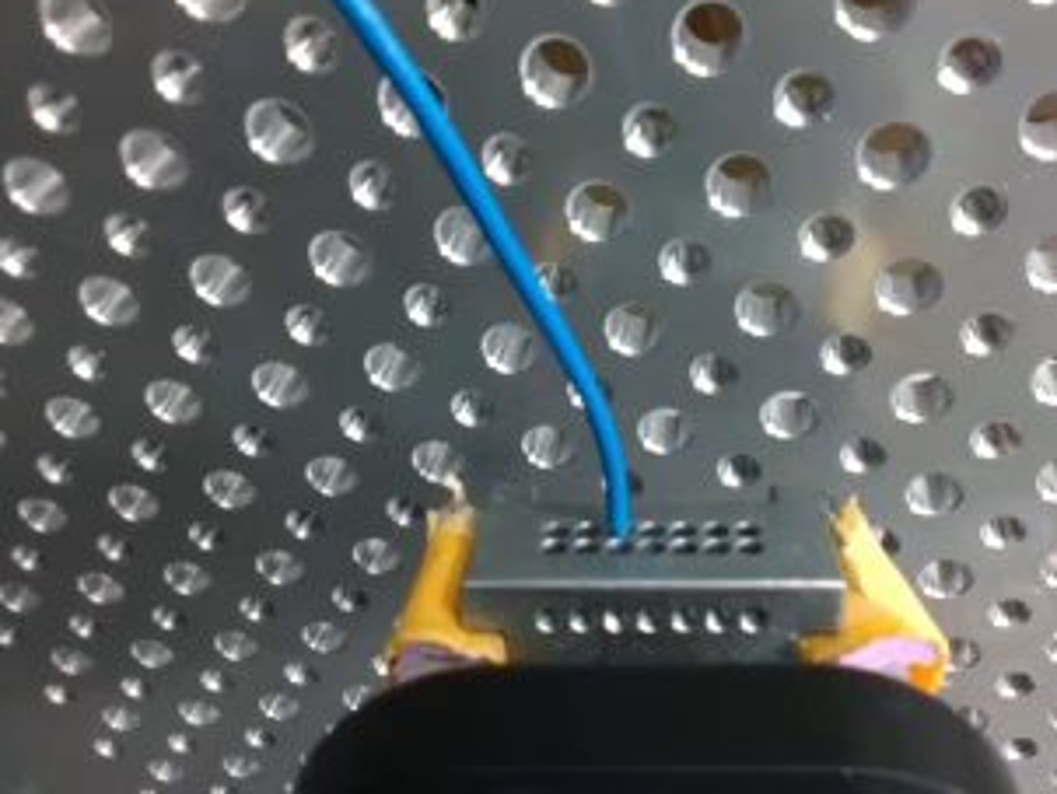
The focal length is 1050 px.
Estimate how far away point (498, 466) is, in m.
0.179
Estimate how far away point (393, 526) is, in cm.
19.0
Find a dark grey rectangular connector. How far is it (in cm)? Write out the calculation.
Pixel: (708, 592)
Edge pixels: (466, 585), (841, 580)
Span in the image = sqrt((841 - 466)**2 + (585 - 580)**2) = 375 px
Real span ~ 4.0 cm
Depth = focal length * real span / span in the image = 1050 * 4.0 / 375 = 11.2 cm
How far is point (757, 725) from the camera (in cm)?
7.9
